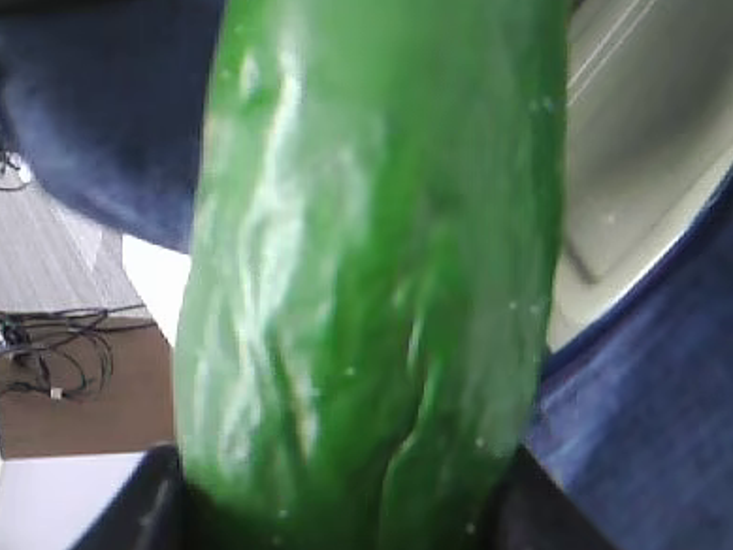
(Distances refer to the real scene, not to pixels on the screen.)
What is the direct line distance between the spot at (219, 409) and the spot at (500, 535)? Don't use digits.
Three centimetres
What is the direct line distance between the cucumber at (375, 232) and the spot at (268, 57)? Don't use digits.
Two centimetres
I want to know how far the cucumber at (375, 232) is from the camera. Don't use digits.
Nine centimetres
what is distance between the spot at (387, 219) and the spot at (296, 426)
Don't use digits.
Two centimetres
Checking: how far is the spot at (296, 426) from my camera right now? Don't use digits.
Nine centimetres
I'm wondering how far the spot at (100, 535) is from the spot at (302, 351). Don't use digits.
Three centimetres
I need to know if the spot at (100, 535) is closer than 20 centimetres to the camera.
Yes
